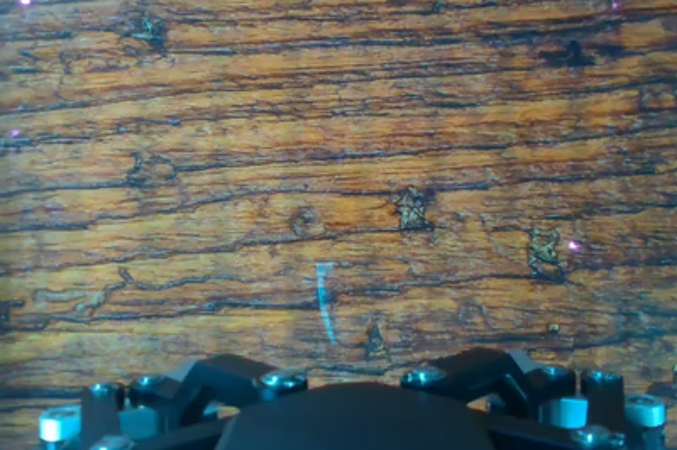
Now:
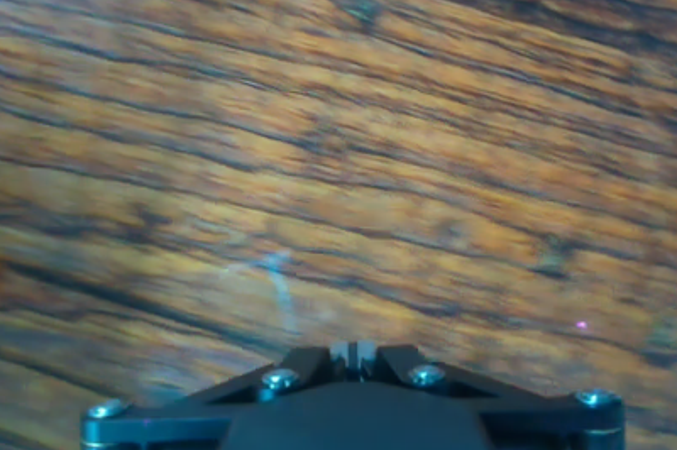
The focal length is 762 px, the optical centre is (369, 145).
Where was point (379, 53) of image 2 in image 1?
[179, 67]
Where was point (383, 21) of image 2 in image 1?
[172, 34]
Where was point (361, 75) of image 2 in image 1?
[168, 95]
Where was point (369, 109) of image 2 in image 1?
[187, 125]
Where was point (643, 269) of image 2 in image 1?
[509, 192]
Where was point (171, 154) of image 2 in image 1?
[3, 237]
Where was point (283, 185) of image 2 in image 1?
[123, 230]
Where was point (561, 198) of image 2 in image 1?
[406, 149]
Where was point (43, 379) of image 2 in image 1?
out of view
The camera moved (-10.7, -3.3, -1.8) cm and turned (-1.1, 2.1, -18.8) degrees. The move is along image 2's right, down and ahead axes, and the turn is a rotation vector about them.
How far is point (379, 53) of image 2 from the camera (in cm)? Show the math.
Same point in image 1: (179, 67)
Lens distortion: small
Corrected for the turn = (179, 67) rotated by (1.1, -2.1, 18.8) degrees = (187, -11)
Parallax in x = 187 - 379 = -192 px
Pixels from centre = 187 - 369 = -182 px
Depth = (focal length * move right - pixels from centre * move ahead) / parallax = (762 * (-10.7) - (-182) * (-1.8)) / (-192) = (-8153.4 - 327.6) / (-192) = -8481 / (-192) = 44.2 cm
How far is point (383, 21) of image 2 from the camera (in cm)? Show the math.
Same point in image 1: (172, 34)
Lens distortion: small
Corrected for the turn = (172, 34) rotated by (1.1, -2.1, 18.8) degrees = (191, -45)
Parallax in x = 191 - 383 = -192 px
Pixels from centre = 191 - 369 = -178 px
Depth = (focal length * move right - pixels from centre * move ahead) / parallax = (762 * (-10.7) - (-178) * (-1.8)) / (-192) = (-8153.4 - 320.4) / (-192) = -8473.8 / (-192) = 44.1 cm
